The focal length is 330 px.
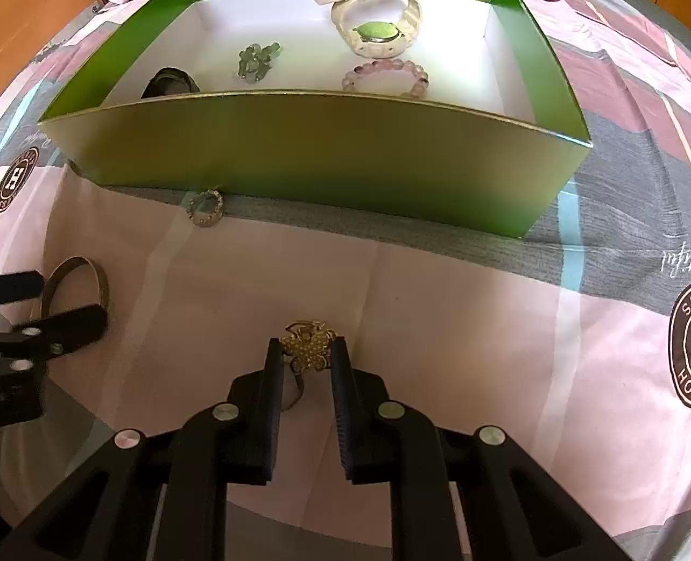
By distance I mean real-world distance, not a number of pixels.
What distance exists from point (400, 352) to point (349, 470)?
0.243 feet

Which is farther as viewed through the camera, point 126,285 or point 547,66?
point 126,285

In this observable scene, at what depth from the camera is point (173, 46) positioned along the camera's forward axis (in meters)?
0.21

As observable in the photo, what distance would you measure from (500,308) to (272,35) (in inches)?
10.68

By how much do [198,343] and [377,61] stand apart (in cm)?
21.1

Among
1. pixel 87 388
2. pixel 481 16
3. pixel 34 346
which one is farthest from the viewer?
pixel 481 16

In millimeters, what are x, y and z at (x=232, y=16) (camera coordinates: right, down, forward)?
(-99, -248, 224)

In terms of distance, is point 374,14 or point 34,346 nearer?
point 34,346

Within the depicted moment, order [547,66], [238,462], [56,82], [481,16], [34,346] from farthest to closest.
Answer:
[56,82] → [481,16] → [547,66] → [34,346] → [238,462]

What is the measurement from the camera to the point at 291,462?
124 mm

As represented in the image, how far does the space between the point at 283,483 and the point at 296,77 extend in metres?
0.24

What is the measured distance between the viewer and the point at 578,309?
0.452 ft

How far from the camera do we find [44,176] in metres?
0.19

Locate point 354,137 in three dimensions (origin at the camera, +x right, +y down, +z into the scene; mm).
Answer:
(4, -51, 111)

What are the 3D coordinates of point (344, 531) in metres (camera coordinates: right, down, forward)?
(0.003, 0.107, 0.112)

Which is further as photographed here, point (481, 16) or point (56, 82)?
point (56, 82)

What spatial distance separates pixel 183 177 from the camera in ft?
0.52

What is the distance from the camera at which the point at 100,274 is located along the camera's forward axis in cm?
15.4

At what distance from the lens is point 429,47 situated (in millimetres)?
207

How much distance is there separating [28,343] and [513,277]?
0.21m

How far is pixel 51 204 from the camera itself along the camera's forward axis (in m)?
0.18

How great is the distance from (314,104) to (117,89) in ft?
0.62

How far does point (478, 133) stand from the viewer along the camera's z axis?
0.10m
